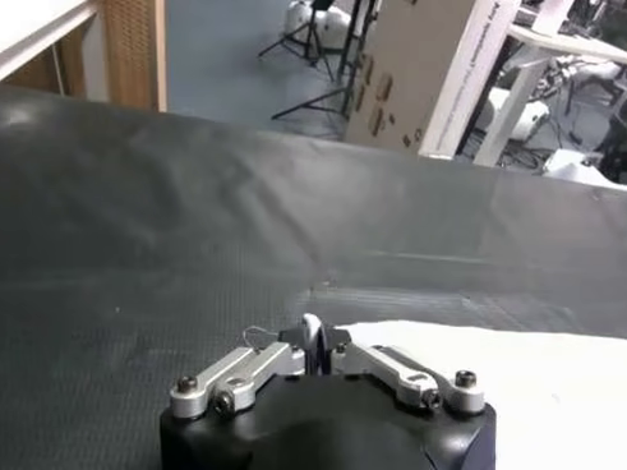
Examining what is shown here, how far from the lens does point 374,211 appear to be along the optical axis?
0.328 meters

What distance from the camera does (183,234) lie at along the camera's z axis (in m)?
0.264

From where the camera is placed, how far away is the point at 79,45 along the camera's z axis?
808mm

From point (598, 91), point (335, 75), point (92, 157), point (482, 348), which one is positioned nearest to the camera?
point (482, 348)

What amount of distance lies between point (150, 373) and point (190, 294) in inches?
2.00

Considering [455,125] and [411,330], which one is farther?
[455,125]

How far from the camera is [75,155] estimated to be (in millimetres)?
301

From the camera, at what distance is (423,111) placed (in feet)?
3.903

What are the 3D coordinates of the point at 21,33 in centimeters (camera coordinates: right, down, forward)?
(-36.2, -24.8, 50.0)

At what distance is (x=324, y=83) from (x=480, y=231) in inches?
105.77

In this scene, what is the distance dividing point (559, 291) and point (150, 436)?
0.923 ft

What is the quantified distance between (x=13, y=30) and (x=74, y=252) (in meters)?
0.434

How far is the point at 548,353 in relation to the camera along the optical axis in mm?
254

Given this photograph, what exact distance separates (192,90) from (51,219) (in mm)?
2288

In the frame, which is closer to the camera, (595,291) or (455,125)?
(595,291)

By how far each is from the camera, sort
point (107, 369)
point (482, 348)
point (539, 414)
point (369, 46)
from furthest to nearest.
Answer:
1. point (369, 46)
2. point (482, 348)
3. point (539, 414)
4. point (107, 369)

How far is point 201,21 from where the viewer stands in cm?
335.3

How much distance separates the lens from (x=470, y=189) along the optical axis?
388 mm

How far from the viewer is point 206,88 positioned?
93.63 inches

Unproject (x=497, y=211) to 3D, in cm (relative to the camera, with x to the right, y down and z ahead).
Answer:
(16.0, -2.1, 37.1)

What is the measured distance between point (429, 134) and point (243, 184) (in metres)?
0.954

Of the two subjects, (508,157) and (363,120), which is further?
(508,157)

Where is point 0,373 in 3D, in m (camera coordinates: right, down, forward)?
(-0.135, 0.060, 0.174)
